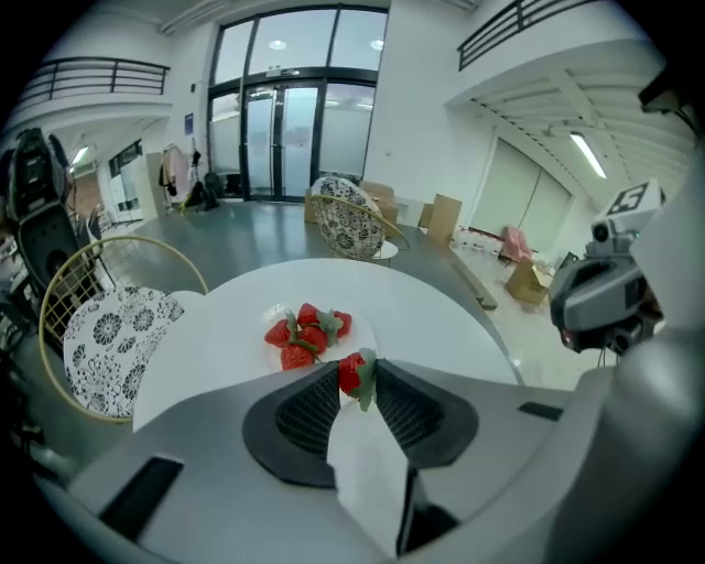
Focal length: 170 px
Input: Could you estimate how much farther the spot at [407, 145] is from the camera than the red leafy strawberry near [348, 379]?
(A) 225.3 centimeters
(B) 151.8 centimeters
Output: A
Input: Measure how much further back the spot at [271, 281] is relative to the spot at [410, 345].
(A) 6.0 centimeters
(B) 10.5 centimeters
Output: A
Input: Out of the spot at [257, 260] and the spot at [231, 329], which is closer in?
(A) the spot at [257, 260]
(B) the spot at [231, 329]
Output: B
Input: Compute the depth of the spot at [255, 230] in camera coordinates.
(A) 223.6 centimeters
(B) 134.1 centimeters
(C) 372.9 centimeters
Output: A
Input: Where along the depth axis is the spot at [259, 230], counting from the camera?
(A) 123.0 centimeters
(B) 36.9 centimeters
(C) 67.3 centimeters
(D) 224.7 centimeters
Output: D
